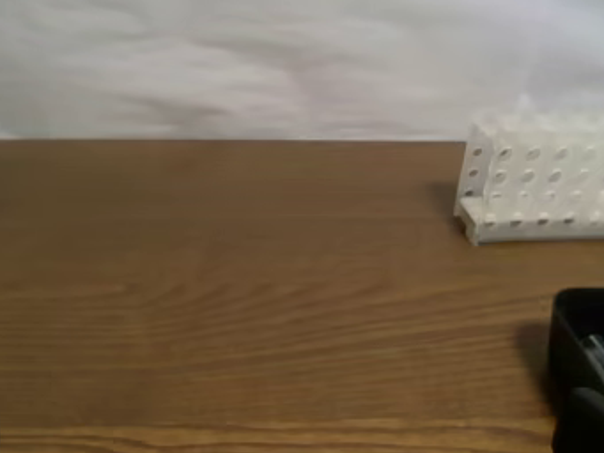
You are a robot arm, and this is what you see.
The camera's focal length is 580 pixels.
Input: If I'm looking through this camera, how far away is point (32, 137)? Give it in inches. Roughly is fine. Leave out the unit.
Output: 24
Input: How far is point (4, 130) to point (585, 335)? Give it in inches. Roughly is fine. Leave out the unit.
Output: 23
Input: Tell me the distance from the camera to point (4, 130). Give it in inches. Roughly is fine. Leave out the unit.
Output: 24
Input: At what distance from the camera does point (254, 177) appear? Give it in inches. Roughly is fine. Leave out the unit.
Output: 22
Input: Distance to point (130, 50) exceeds distance to point (585, 335) by how much? Give it in inches. Roughly is fine. Leave out the unit.
Output: 9
Input: So how far away from us is point (82, 138) in this picture? Give it in inches. Roughly is fine. Leave out the unit.
Output: 24
Input: How far away does point (144, 172) sit from the point where this was shot? Give it in inches. Roughly is fine. Leave out the unit.
Output: 22
